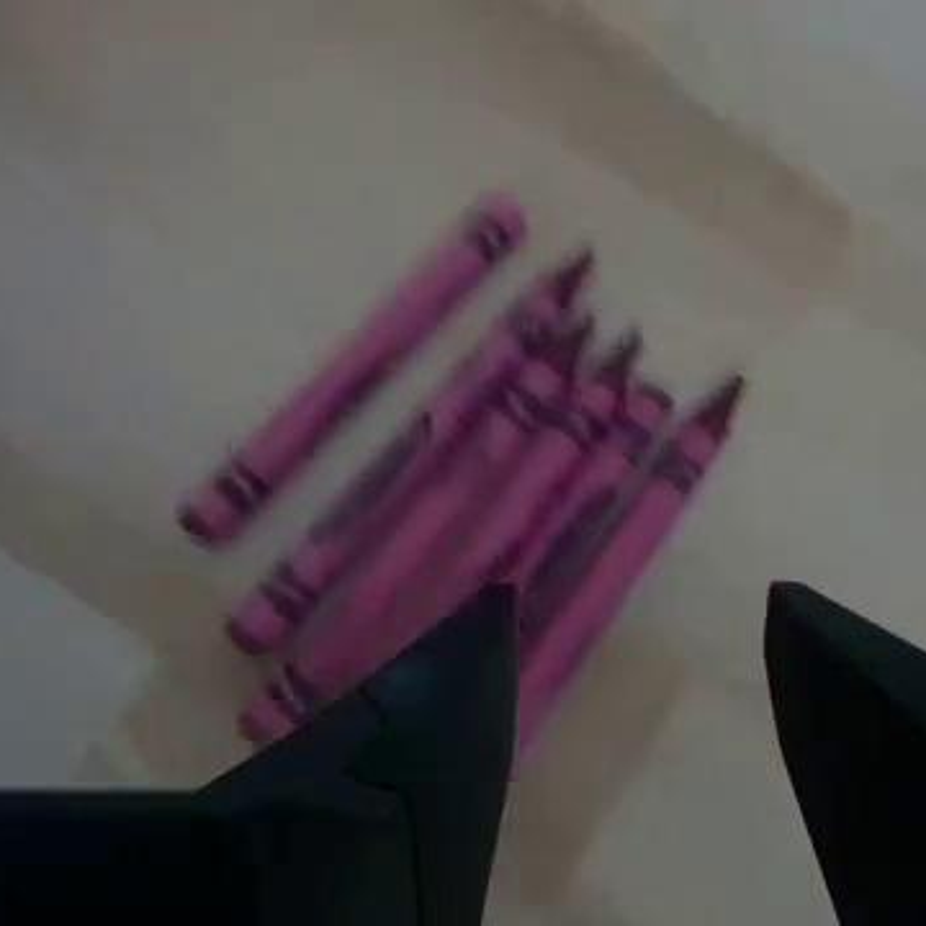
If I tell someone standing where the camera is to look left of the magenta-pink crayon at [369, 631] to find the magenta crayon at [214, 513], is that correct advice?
yes

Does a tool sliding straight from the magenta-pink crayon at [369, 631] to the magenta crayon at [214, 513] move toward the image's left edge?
yes

